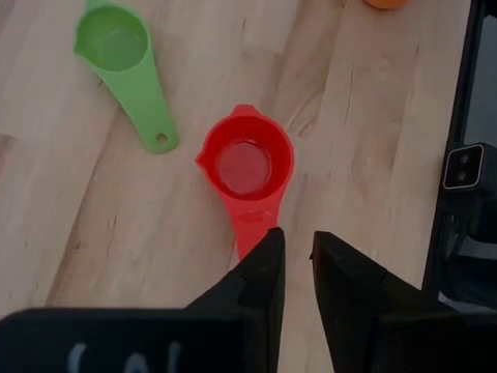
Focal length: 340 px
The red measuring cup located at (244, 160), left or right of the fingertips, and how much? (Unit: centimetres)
3.8 cm to the left.
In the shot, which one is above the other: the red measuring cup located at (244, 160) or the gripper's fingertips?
The red measuring cup located at (244, 160).
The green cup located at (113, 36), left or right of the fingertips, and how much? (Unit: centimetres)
15.6 cm to the left.
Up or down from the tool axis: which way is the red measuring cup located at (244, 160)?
Down.
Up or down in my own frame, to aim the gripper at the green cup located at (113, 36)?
Up.
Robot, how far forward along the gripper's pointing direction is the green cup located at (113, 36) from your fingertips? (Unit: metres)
Roughly 0.234 m.
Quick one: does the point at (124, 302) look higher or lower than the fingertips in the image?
Lower.
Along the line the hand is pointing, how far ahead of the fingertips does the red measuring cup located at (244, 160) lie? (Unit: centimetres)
Roughly 21.1 cm.
